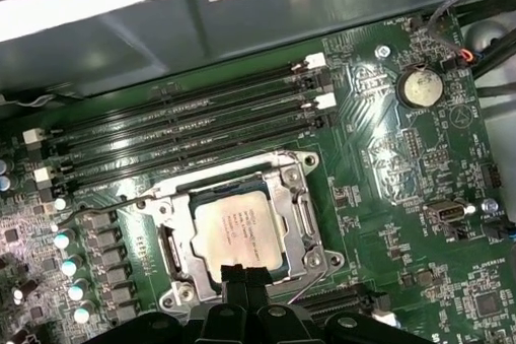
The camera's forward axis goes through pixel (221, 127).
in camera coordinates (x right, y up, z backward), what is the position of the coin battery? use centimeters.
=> 10.5, 2.1, -20.8
